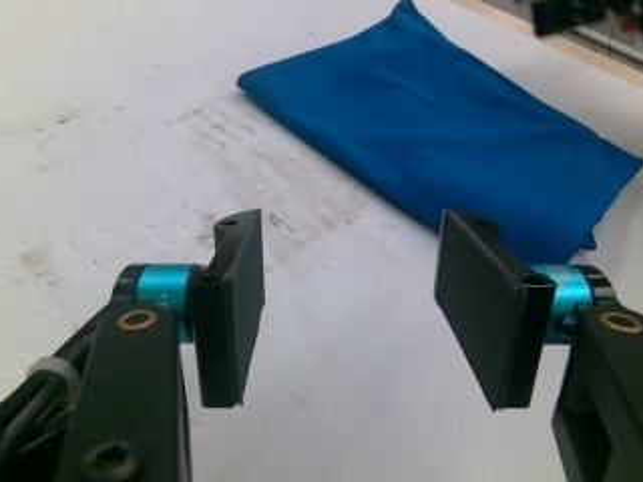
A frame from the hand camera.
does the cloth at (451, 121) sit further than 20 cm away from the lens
Yes.
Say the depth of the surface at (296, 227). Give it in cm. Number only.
21.9
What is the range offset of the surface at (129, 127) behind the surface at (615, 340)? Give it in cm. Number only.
18.4
